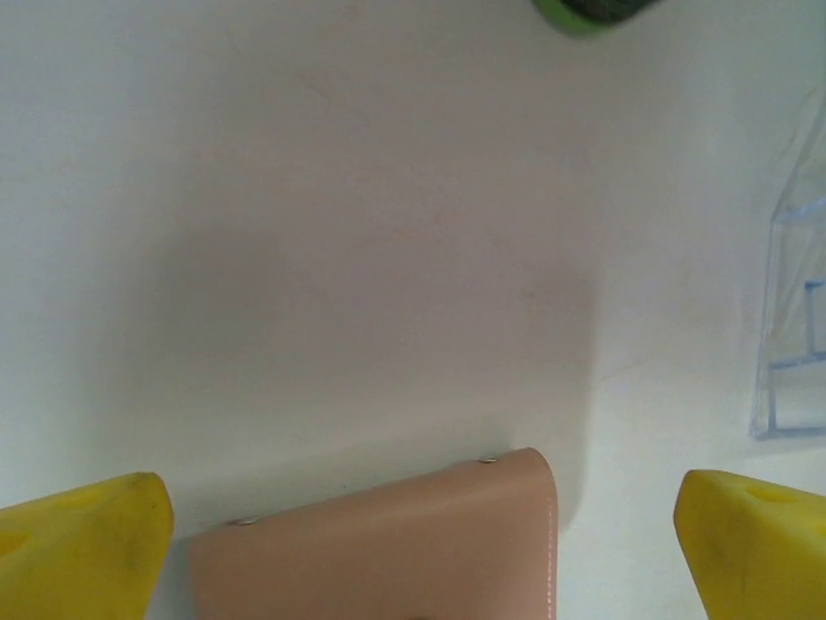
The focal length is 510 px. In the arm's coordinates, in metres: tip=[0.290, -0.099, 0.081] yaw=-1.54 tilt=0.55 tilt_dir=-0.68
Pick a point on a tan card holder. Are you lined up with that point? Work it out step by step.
Tan card holder: pixel (454, 543)
Spot straight below the gripper: (343, 417)
Gap right in the picture ~ 0.032 m
Gap up in the picture ~ -0.041 m
Picture right, in the arm's axes = (cos(yaw), sin(yaw)) = (cos(-1.54), sin(-1.54)) = (0.031, -1.000)
Picture up, in the arm's axes = (-sin(yaw), cos(yaw)) = (1.000, 0.031)
Move = gap right * picture right + gap up * picture up = 0.032 * (0.031, -1.000) + (-0.041) * (1.000, 0.031) = (-0.040, -0.033) m
Goal = tip + move = (0.290, -0.099) + (-0.040, -0.033) = (0.250, -0.132) m
Distance to move = sqrt((-0.040)**2 + (-0.033)**2) = 0.052 m
Lined up (within 0.02 m)? 0.052 >= 0.02, so no
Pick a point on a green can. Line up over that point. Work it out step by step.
Green can: pixel (584, 18)
Spot straight below the gripper: (343, 417)
Gap right in the picture ~ 0.075 m
Gap up in the picture ~ 0.122 m
Picture right, in the arm's axes = (cos(yaw), sin(yaw)) = (cos(-1.54), sin(-1.54)) = (0.031, -1.000)
Picture up, in the arm's axes = (-sin(yaw), cos(yaw)) = (1.000, 0.031)
Move = gap right * picture right + gap up * picture up = 0.075 * (0.031, -1.000) + 0.122 * (1.000, 0.031) = (0.124, -0.071) m
Goal = tip + move = (0.290, -0.099) + (0.124, -0.071) = (0.414, -0.170) m
Distance to move = sqrt(0.124**2 + (-0.071)**2) = 0.143 m
Lined up already (within 0.02 m)? 0.143 >= 0.02, so no
